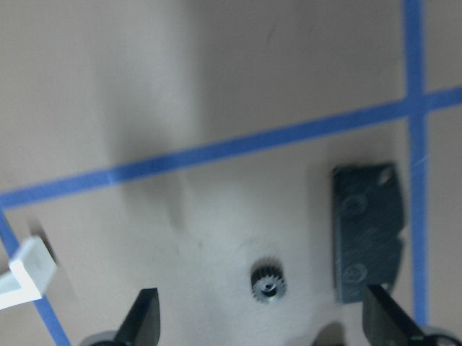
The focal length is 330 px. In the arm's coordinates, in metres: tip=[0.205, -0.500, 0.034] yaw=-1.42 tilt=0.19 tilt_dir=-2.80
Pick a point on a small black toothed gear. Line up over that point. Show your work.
Small black toothed gear: pixel (268, 284)
Where the gripper would land: (250, 245)
Gap right in the image ≈ 0.010 m
Gap up in the image ≈ -0.025 m
Image right, in the arm's axes = (cos(yaw), sin(yaw)) = (cos(-1.42), sin(-1.42)) = (0.150, -0.989)
Image up, in the arm's axes = (-sin(yaw), cos(yaw)) = (0.989, 0.150)
Move = gap right × image right + gap up × image up = 0.010 × (0.150, -0.989) + (-0.025) × (0.989, 0.150) = (-0.023, -0.014) m
New position = tip + move = (0.205, -0.500) + (-0.023, -0.014) = (0.182, -0.514) m
Length of the move = √((-0.023)² + (-0.014)²) = 0.027 m
Lined up already (within 0.02 m)? 0.027 ≥ 0.02, so no
